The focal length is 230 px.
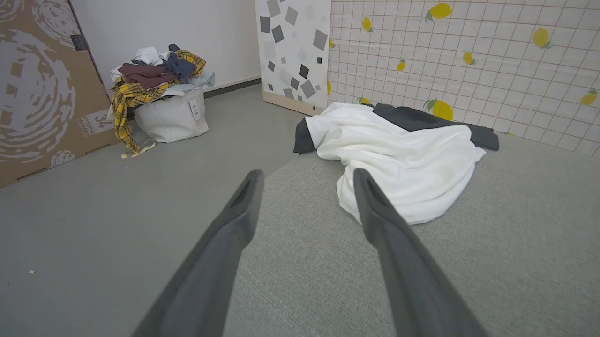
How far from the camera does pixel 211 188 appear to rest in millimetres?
920

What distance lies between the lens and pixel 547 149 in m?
0.380

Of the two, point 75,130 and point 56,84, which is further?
point 75,130

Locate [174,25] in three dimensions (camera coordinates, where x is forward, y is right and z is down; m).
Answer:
(1.465, -0.814, -0.879)

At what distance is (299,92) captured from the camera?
4.581ft

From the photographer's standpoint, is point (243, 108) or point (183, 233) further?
point (243, 108)

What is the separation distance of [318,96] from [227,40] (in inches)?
38.03

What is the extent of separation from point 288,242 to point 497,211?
242mm

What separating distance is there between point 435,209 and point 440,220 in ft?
0.043

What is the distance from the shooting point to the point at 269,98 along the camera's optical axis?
5.296 feet

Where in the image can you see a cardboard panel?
[41,88]

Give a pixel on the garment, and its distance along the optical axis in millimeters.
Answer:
(403,159), 310 millimeters

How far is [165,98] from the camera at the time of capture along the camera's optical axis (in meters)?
1.083

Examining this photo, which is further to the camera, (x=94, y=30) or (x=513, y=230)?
(x=94, y=30)

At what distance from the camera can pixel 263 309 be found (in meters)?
0.202

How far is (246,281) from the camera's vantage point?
22.4 centimetres

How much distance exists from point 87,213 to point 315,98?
1.169 meters

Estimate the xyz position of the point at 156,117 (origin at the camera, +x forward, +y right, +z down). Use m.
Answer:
(1.126, -0.709, -0.211)

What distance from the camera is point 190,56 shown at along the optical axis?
112.0 centimetres
